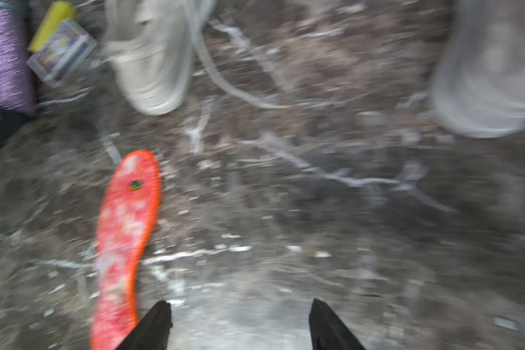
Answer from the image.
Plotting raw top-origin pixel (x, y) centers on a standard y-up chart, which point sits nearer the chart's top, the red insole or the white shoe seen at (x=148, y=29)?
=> the red insole
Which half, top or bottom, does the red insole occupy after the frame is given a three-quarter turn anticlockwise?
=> top
